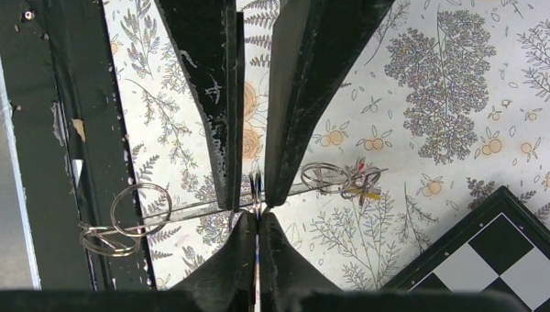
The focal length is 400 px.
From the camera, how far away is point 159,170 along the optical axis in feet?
1.247

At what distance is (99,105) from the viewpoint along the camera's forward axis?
39.2 cm

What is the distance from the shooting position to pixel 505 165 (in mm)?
338

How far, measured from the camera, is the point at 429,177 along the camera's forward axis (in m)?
0.346

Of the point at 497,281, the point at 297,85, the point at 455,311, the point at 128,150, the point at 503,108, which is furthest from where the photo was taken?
the point at 128,150

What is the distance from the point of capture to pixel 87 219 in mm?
387

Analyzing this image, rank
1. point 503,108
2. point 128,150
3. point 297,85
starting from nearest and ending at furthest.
1. point 297,85
2. point 503,108
3. point 128,150

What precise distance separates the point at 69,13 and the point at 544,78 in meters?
0.446

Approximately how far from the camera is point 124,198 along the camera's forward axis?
0.384 meters

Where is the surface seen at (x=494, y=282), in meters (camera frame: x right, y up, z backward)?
(0.174, -0.100, -0.315)

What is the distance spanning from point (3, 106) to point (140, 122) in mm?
156

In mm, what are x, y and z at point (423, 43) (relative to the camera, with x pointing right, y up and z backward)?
(129, 97, -352)

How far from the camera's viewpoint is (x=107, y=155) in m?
0.388

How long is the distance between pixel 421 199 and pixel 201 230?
0.201 meters

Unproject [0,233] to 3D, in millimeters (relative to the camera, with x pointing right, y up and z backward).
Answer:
(-288, -81, -399)

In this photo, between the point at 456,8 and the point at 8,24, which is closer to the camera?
the point at 456,8

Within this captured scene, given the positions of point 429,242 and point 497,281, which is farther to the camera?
point 429,242

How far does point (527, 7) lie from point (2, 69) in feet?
1.653

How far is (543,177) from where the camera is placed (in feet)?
1.093

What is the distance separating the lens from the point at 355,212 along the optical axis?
35.3cm

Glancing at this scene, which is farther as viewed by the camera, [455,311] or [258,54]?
[258,54]

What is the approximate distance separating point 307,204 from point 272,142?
0.764ft

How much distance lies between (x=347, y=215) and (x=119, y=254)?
0.224 m
